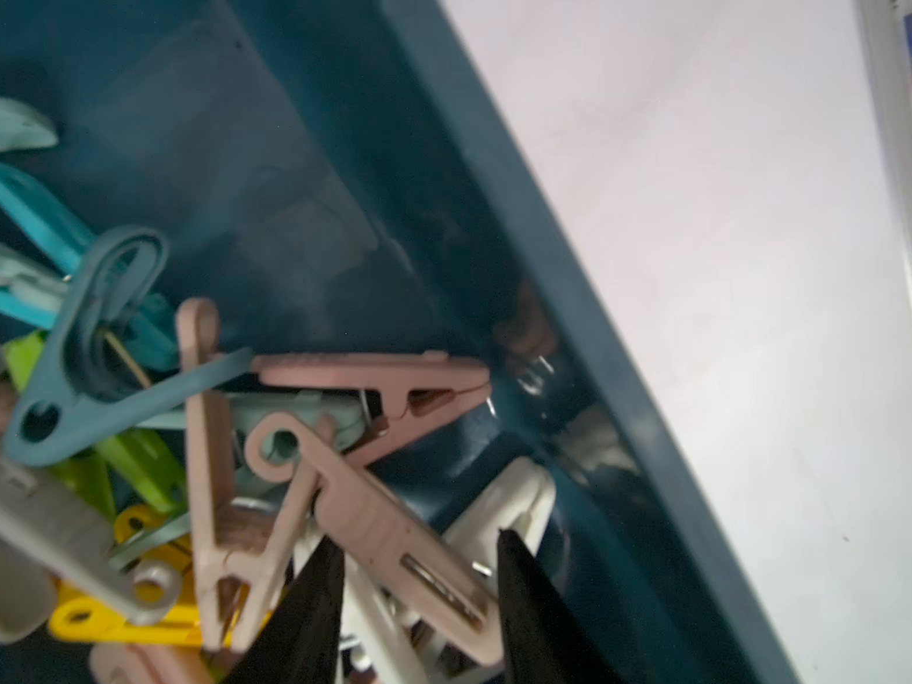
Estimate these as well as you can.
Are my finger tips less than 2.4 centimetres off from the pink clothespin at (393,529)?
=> Yes.
